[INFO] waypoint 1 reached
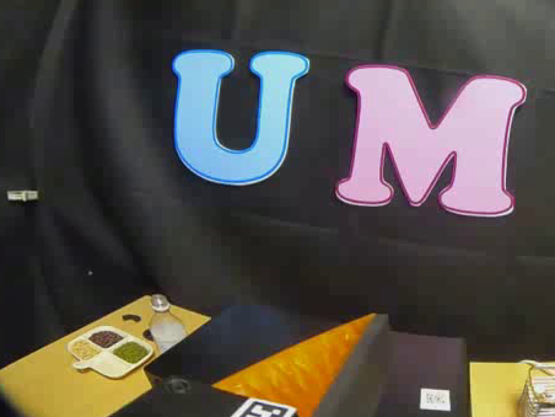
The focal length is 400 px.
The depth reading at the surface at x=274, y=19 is 79.4 cm.
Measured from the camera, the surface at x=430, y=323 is 77.6 cm away.
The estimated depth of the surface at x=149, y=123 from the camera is 95.4 cm.
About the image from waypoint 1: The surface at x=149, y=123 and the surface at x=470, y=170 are 76.1 cm apart.
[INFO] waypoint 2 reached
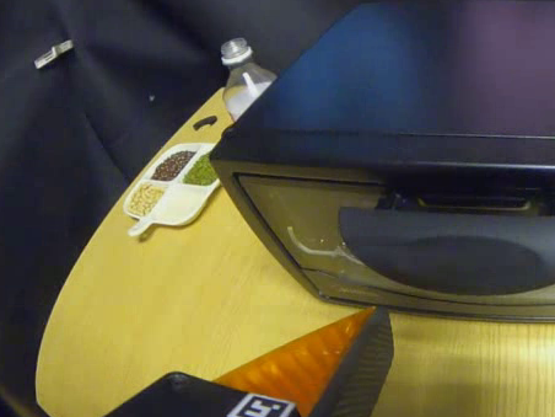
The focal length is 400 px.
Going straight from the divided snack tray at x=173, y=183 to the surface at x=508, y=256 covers 47.3 cm.
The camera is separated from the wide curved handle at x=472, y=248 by 12.8 cm.
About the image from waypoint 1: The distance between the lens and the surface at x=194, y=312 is 100.8 cm.
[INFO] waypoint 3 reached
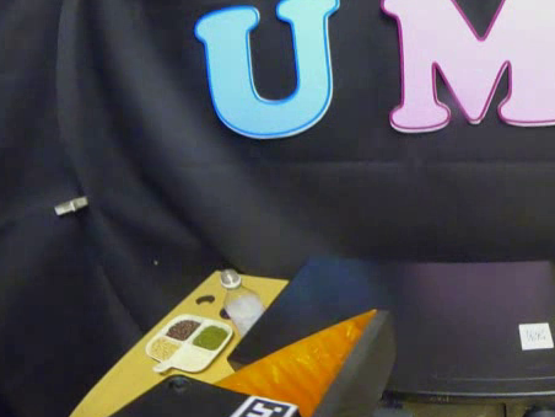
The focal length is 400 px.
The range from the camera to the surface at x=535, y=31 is 54.8 cm.
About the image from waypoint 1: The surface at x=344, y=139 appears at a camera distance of 77.9 cm.
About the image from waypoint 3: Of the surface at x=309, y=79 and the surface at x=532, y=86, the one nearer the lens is the surface at x=532, y=86.
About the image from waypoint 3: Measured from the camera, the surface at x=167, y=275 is 114.1 cm away.
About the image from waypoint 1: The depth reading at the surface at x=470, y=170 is 69.2 cm.
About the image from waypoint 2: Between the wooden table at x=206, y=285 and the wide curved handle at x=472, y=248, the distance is 32.3 cm.
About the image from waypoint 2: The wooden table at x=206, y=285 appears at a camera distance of 40.8 cm.
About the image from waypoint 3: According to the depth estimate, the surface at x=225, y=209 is 99.3 cm from the camera.
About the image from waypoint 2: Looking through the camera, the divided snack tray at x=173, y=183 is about 53.6 cm away.
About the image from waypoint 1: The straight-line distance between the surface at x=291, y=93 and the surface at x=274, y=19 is 19.5 cm.
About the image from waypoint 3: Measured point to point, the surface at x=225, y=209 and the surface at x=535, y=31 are 81.7 cm apart.
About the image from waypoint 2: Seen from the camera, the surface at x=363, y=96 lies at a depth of 18.0 cm.
